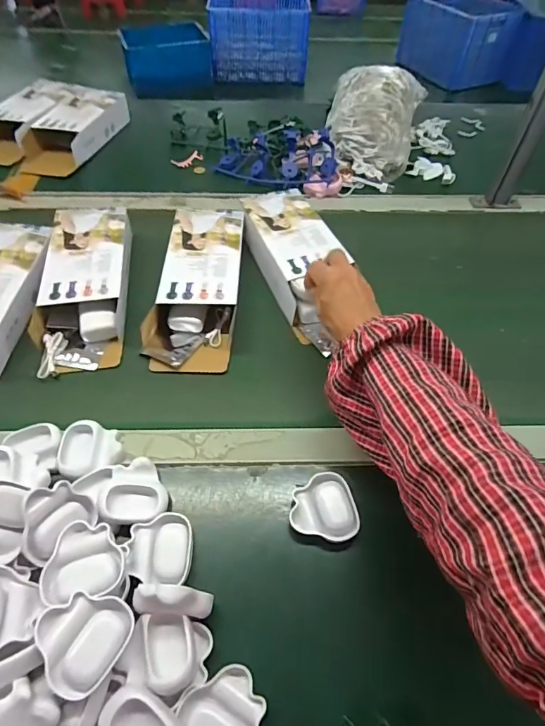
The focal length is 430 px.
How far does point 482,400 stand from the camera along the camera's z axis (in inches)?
14.53

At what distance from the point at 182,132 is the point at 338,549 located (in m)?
0.794

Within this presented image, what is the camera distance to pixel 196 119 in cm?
83.0

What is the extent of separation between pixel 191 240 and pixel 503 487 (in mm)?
468

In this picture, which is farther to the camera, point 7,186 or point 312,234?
point 7,186

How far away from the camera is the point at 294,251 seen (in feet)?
1.857

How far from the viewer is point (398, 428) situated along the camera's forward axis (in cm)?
33.2

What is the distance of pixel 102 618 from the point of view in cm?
31.9

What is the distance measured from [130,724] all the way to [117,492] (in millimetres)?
169

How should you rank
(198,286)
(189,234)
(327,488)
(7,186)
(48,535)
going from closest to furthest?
(48,535) < (327,488) < (198,286) < (189,234) < (7,186)

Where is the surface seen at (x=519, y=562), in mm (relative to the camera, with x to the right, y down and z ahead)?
(131, 106, 226)

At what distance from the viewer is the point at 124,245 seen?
22.30 inches

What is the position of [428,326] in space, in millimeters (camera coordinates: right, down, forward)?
(140, -33, 383)

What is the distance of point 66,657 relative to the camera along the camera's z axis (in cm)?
30.3

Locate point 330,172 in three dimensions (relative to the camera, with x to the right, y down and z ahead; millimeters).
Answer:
(95, -313, 699)

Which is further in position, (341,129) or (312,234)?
(341,129)

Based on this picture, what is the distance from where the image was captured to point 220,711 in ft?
1.036

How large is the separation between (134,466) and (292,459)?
0.522 ft

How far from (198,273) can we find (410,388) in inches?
12.34

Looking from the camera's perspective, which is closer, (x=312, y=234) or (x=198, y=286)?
(x=198, y=286)

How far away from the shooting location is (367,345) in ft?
1.235

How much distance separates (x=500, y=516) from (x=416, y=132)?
81.3 centimetres

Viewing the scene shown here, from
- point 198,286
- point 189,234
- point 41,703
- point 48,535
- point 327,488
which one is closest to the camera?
point 41,703
